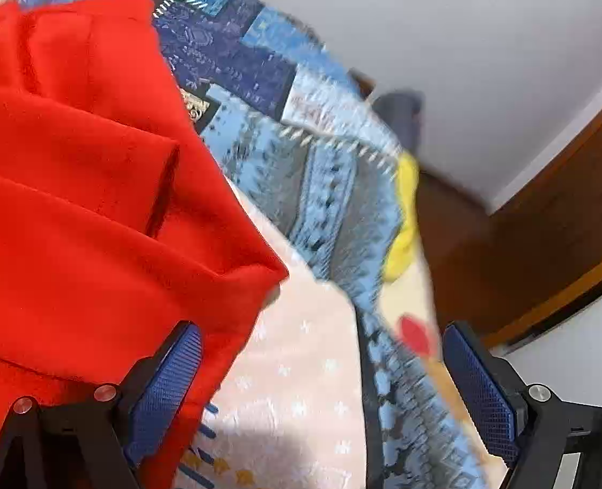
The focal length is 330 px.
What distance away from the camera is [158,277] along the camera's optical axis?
10.5 centimetres

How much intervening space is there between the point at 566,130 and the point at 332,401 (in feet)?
7.067

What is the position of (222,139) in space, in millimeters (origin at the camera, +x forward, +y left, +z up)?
(208, 53, 69)

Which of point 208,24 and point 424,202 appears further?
point 424,202

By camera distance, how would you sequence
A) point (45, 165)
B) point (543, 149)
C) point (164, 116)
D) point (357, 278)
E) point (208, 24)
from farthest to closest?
point (543, 149) > point (208, 24) > point (357, 278) > point (164, 116) > point (45, 165)

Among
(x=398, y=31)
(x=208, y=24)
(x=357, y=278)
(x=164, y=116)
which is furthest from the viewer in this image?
(x=398, y=31)

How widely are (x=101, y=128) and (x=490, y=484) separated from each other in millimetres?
268

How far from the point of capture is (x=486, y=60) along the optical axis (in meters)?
1.168

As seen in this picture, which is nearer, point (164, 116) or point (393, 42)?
point (164, 116)

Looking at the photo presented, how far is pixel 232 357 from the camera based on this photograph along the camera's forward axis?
4.69 inches

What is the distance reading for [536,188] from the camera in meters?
1.591

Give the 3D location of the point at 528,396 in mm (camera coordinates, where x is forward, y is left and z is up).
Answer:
(62, -56, -39)

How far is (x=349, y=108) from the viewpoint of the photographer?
1.089 feet

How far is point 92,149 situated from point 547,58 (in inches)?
72.60

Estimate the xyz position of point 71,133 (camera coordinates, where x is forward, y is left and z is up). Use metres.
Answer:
(0.100, 0.090, 0.042)

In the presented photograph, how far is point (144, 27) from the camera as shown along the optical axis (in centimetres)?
15.9

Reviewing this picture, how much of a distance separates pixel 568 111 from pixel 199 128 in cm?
206.6

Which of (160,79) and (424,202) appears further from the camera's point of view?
(424,202)

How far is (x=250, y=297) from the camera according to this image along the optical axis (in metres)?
0.121

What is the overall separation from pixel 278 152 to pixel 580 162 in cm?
193.5

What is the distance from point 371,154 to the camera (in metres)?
0.289

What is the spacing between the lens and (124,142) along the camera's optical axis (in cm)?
11.1

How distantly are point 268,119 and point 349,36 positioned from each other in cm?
115.7
